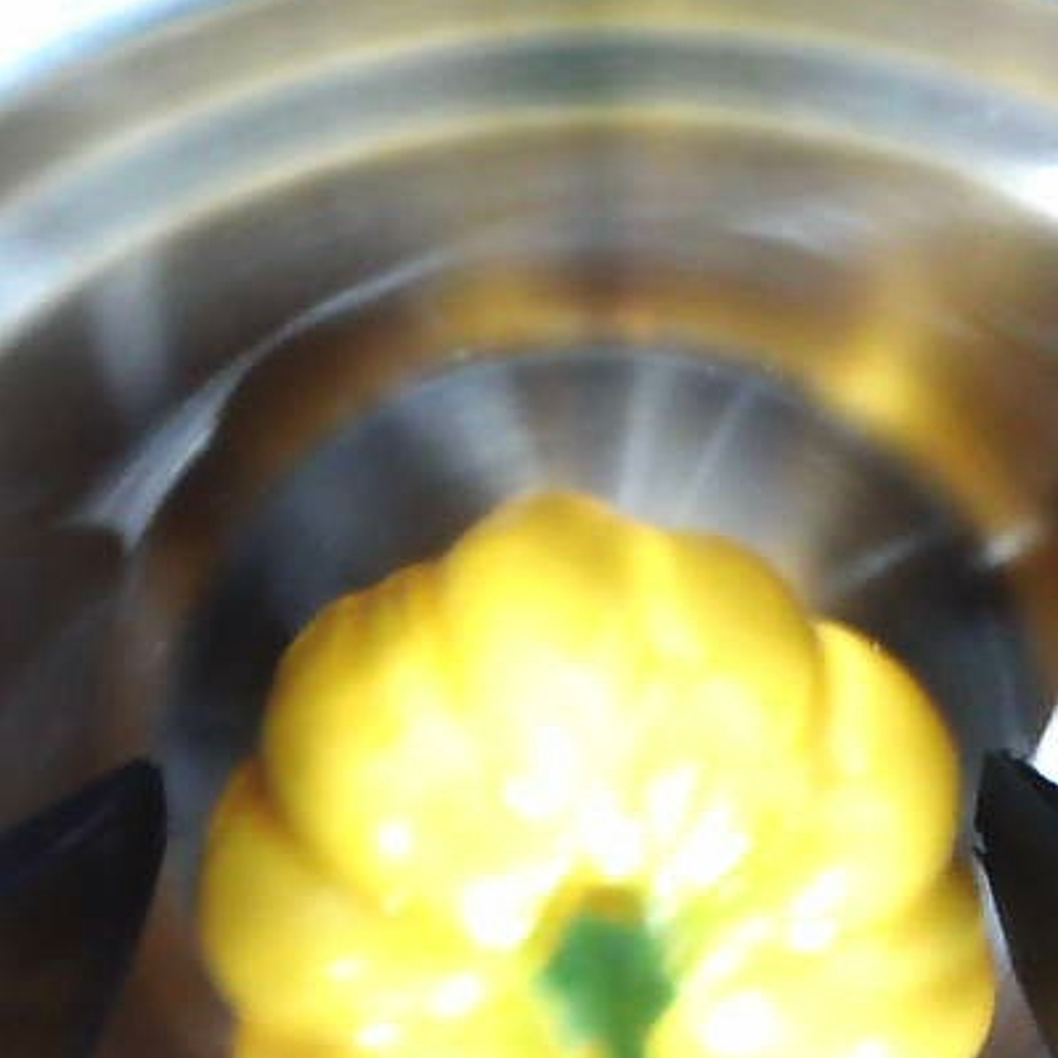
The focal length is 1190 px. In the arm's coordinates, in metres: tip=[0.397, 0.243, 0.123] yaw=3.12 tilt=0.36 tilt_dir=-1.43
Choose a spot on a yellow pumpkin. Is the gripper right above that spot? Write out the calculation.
Yellow pumpkin: at (603, 807)
Going straight down, the gripper lands at: (579, 798)
Offset right in the image: about 0.004 m
Offset up in the image: about 0.006 m
Image right, in the arm's axes = (cos(yaw), sin(yaw)) = (cos(3.12), sin(3.12)) = (-1.000, 0.022)
Image up, in the arm's axes = (-sin(yaw), cos(yaw)) = (-0.022, -1.000)
Move = offset right * image right + offset up * image up = 0.004 * (-1.000, 0.022) + 0.006 * (-0.022, -1.000) = (-0.004, -0.006) m
Target = tip + move = (0.397, 0.243) + (-0.004, -0.006) = (0.393, 0.237) m
Length of the move = sqrt((-0.004)^2 + (-0.006)^2) = 0.007 m
Lined up (within 0.02 m)? 0.007 < 0.02, so yes
